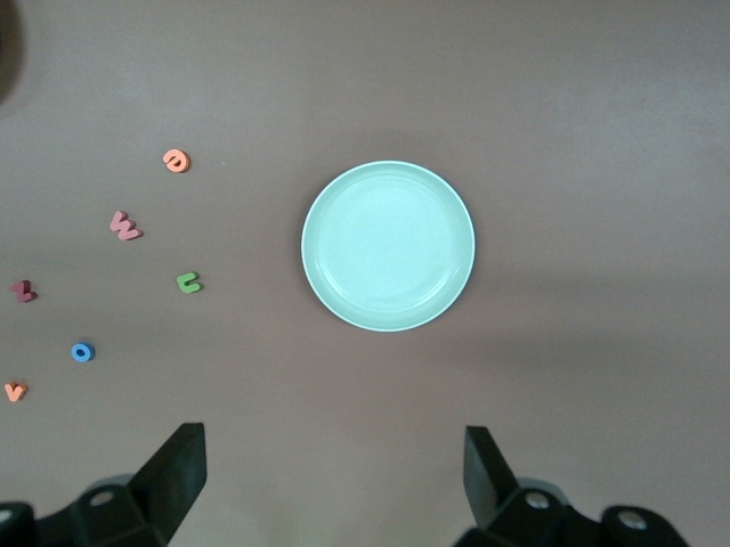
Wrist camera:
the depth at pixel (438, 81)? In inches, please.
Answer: 19.2 in
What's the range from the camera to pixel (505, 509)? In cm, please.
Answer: 10.3 cm
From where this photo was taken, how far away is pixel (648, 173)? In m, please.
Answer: 0.503 m
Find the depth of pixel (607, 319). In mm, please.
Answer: 541 mm
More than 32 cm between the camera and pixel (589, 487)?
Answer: Yes
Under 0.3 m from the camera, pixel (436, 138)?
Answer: No
